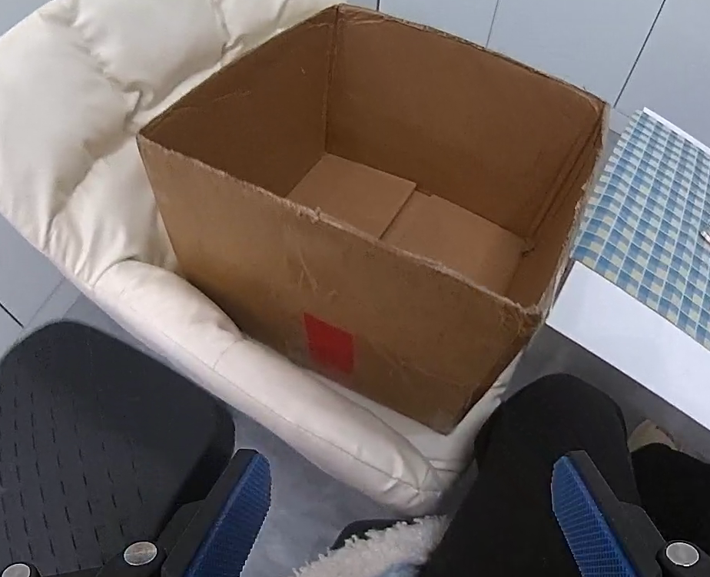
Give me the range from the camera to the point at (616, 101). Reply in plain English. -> The scene depth at the point at (616, 101) is 127.0 centimetres.
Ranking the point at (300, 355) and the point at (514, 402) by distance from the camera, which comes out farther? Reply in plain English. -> Between the point at (300, 355) and the point at (514, 402), the greater distance from the camera belongs to the point at (300, 355).
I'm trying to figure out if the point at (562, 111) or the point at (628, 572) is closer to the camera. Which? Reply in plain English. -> Between the point at (562, 111) and the point at (628, 572), the one more in the foreground is the point at (628, 572).
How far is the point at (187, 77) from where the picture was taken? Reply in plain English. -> The point at (187, 77) sits 48.7 centimetres from the camera.
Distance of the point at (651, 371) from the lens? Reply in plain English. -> Relative to the camera, the point at (651, 371) sits at a depth of 40.8 centimetres.
